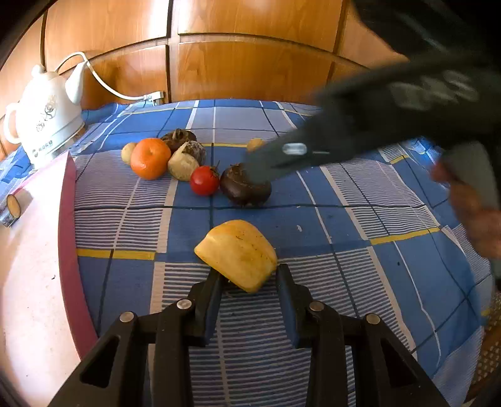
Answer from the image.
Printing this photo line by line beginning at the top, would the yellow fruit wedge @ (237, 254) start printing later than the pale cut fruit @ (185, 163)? Yes.
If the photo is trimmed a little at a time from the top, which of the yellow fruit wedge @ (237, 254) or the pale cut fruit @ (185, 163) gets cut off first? The pale cut fruit.
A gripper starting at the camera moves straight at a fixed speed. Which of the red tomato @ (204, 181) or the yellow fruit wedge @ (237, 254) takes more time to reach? The red tomato.
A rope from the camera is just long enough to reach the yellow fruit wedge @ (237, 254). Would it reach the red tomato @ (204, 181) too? No.
